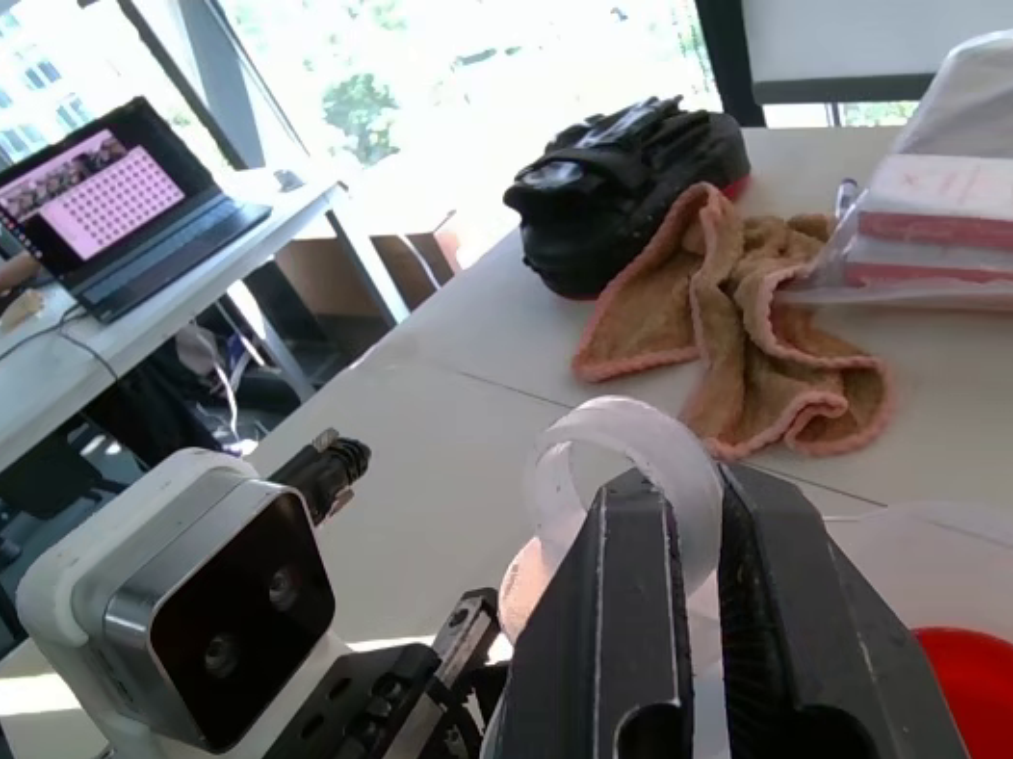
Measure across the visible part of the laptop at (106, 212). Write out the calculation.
Actual size ≈ 33.2 cm
Endpoints: (38, 259), (193, 154)
Size in pixels = √((193 − 38)² + (259 − 154)²) = 187 px
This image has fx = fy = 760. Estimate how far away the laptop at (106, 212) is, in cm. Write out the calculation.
Depth = focal length × actual size / size in pixels = 760 × 33.2 / 187 = 134.9 cm
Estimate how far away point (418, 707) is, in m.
0.156
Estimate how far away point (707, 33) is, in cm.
101.6
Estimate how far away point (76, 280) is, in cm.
133.1
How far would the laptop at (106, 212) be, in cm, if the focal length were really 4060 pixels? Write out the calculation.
Depth = focal length × actual size / size in pixels = 4060 × 33.2 / 187 = 720.8 cm
